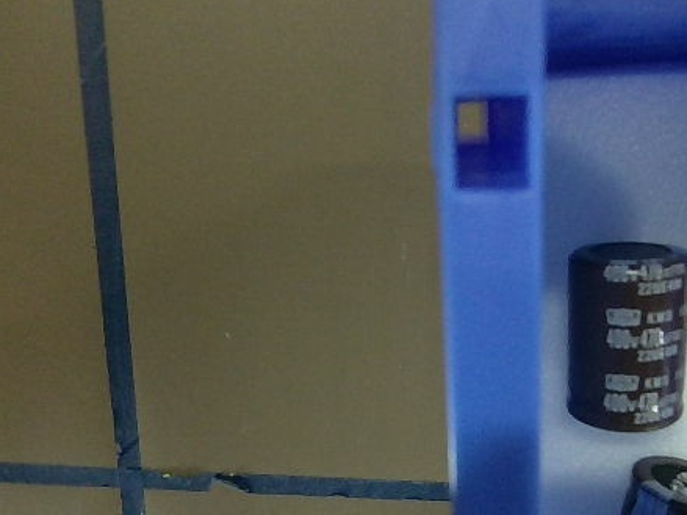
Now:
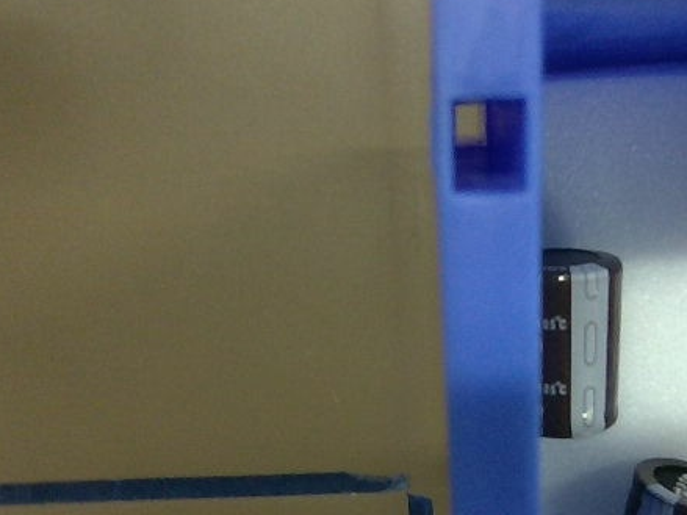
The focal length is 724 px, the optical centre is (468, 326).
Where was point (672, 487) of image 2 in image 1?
moved
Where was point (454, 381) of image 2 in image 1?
moved
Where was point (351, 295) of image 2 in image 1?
out of view
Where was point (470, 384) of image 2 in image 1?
moved
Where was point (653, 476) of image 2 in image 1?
moved
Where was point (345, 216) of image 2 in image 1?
out of view
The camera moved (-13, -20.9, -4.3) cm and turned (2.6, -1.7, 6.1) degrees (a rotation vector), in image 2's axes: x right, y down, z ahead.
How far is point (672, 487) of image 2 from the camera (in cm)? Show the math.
Match in image 1: it moved, so can't triangulate
Depth by eye ≈ 20.6 cm
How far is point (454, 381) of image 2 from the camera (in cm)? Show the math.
Match in image 1: it moved, so can't triangulate
Depth by eye ≈ 8.5 cm
